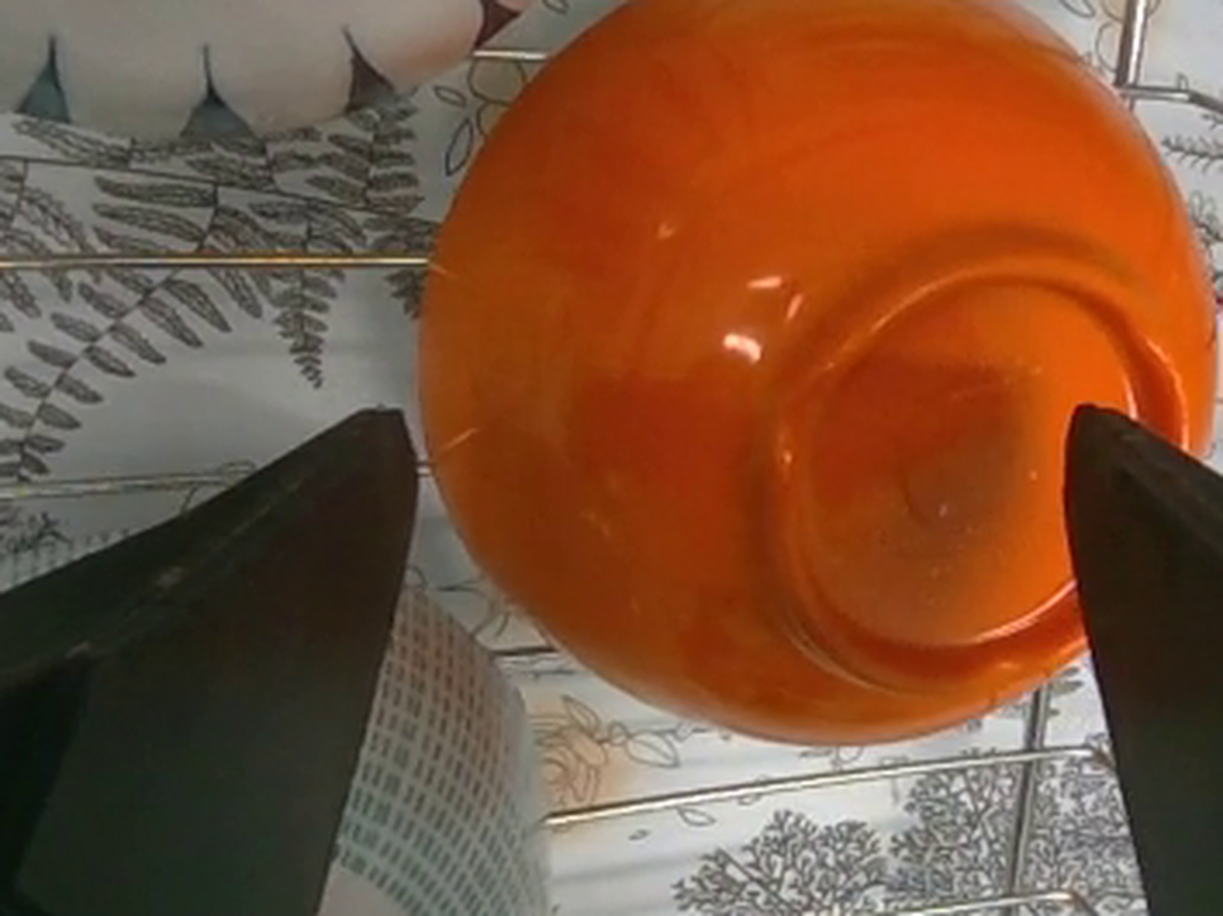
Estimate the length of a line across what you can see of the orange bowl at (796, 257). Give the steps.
Physical size ≈ 9.6 cm
Edge pixels: (616, 682), (1013, 9)
Size in the image = sqrt((1013 - 616)^2 + (682 - 9)^2) = 781 px
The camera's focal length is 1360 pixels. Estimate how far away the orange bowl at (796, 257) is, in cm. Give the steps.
Distance from the camera = focal length * physical size / size in the image = 1360 * 9.6 / 781 = 16.7 cm
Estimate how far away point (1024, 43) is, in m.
0.17
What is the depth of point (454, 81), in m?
0.21
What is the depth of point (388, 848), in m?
0.16
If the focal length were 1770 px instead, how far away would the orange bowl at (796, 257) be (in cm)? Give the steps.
Distance from the camera = focal length * physical size / size in the image = 1770 * 9.6 / 781 = 21.8 cm
